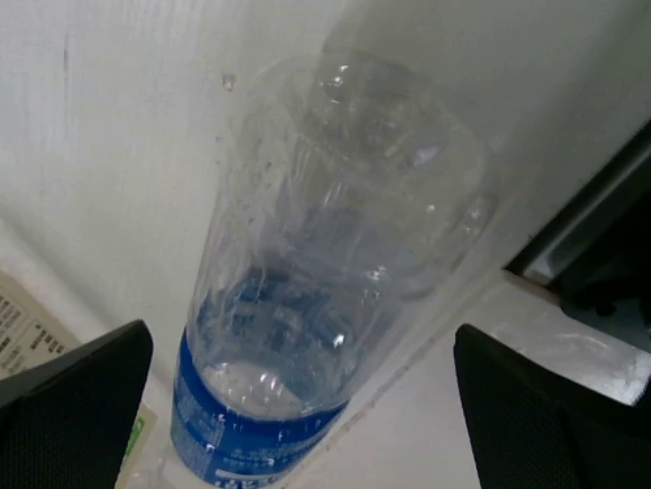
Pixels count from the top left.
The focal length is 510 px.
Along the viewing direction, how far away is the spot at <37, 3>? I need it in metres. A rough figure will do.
~0.15 metres
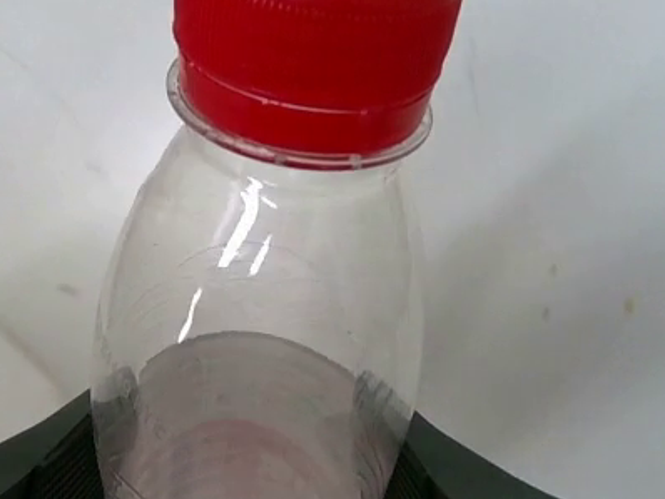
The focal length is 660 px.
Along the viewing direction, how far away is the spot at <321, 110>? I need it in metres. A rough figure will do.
~0.09 metres
